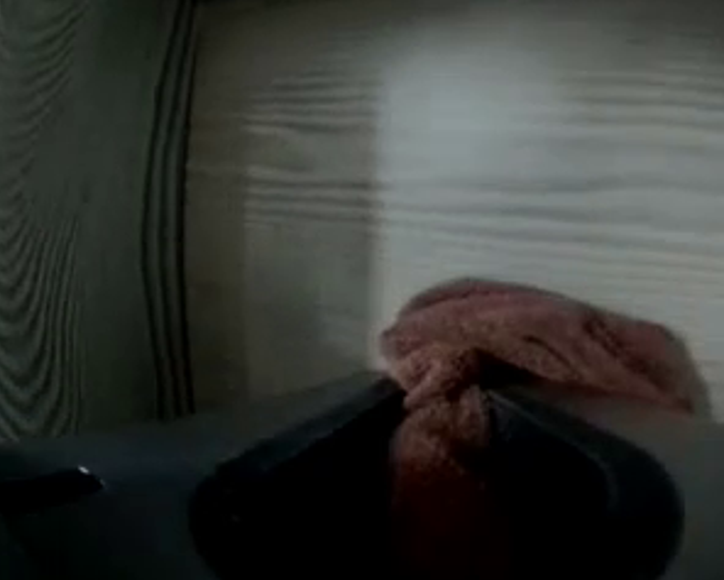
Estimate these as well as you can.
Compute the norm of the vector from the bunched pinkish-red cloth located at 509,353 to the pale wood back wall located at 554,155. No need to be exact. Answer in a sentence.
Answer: It comes to 6 cm.
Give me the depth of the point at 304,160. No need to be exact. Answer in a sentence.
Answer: I'd estimate 13 cm.
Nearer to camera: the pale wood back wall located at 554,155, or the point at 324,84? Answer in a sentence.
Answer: The closer one is the pale wood back wall located at 554,155.
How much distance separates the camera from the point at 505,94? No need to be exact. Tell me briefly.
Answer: Around 9 cm.
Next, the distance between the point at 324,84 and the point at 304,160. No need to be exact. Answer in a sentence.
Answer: They're about 3 cm apart.
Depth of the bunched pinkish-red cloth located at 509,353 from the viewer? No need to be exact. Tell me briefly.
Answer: Around 9 cm.
